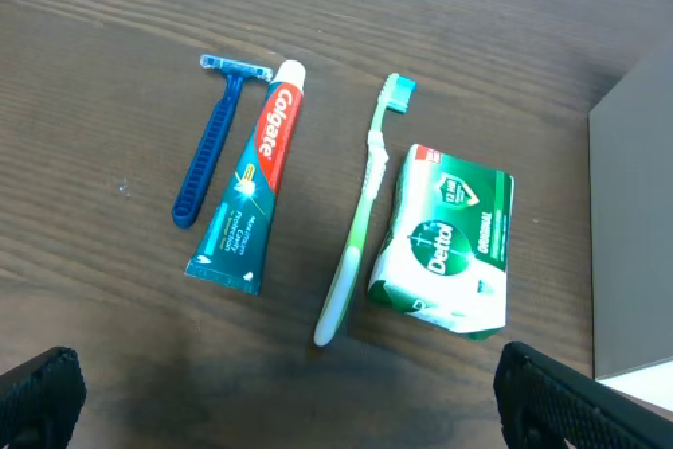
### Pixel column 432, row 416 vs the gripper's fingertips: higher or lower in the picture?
lower

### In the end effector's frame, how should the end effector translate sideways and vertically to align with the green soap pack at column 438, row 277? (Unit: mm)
right: 69 / down: 34

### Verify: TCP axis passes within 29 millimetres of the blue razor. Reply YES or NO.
NO

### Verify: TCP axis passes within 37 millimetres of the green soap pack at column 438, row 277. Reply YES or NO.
NO

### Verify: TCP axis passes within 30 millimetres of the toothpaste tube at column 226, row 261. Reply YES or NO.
NO

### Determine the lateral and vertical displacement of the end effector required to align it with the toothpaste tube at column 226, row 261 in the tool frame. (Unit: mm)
left: 24 / down: 37

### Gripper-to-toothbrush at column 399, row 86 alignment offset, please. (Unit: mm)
right: 77 / up: 23

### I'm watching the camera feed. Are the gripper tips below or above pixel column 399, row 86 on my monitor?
below

